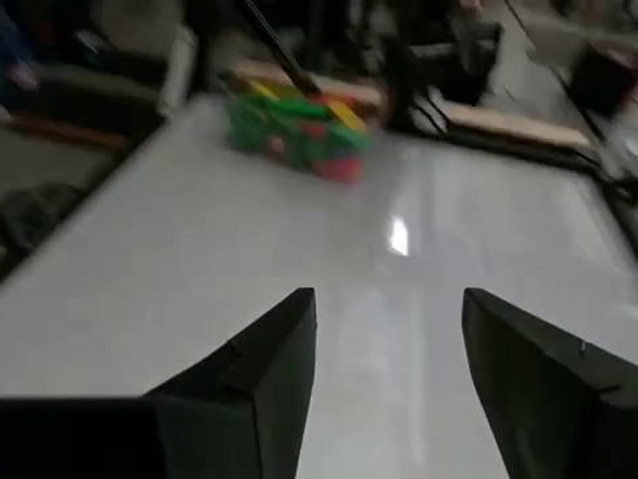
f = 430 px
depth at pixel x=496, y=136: 81 centimeters
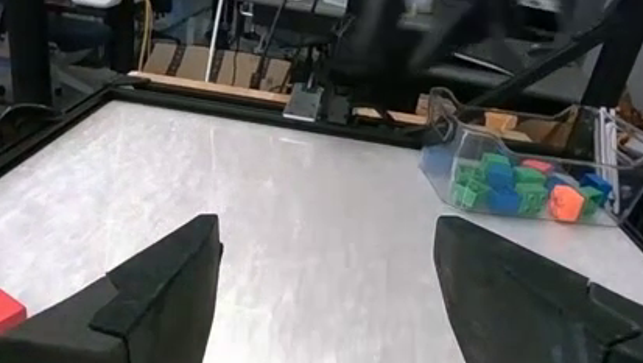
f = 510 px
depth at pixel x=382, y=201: 62 centimeters
